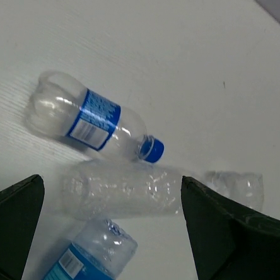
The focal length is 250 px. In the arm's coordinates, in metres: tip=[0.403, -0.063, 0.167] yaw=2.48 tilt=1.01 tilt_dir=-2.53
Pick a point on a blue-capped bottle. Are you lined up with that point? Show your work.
Blue-capped bottle: pixel (93, 120)
Going straight down, the gripper lands at: (60, 175)
Offset right in the image: about 0.019 m
Offset up in the image: about 0.055 m
Image right, in the arm's axes = (cos(yaw), sin(yaw)) = (cos(2.48), sin(2.48)) = (-0.789, 0.614)
Image up, in the arm's axes = (-sin(yaw), cos(yaw)) = (-0.614, -0.789)
Move = offset right * image right + offset up * image up = 0.019 * (-0.789, 0.614) + 0.055 * (-0.614, -0.789) = (-0.049, -0.032) m
Target = tip + move = (0.403, -0.063) + (-0.049, -0.032) = (0.354, -0.095) m
Length of the move = sqrt((-0.049)^2 + (-0.032)^2) = 0.059 m
Lined up (within 0.02 m)? 0.059 >= 0.02, so no
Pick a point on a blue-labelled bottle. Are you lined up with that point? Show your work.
Blue-labelled bottle: pixel (84, 268)
Going straight down, the gripper lands at: (60, 175)
Offset right in the image: about 0.014 m
Offset up in the image: about -0.090 m
Image right, in the arm's axes = (cos(yaw), sin(yaw)) = (cos(2.48), sin(2.48)) = (-0.789, 0.614)
Image up, in the arm's axes = (-sin(yaw), cos(yaw)) = (-0.614, -0.789)
Move = offset right * image right + offset up * image up = 0.014 * (-0.789, 0.614) + (-0.090) * (-0.614, -0.789) = (0.044, 0.080) m
Target = tip + move = (0.403, -0.063) + (0.044, 0.080) = (0.447, 0.017) m
Length of the move = sqrt(0.044^2 + 0.080^2) = 0.091 m
Lined up (within 0.02 m)? 0.091 >= 0.02, so no
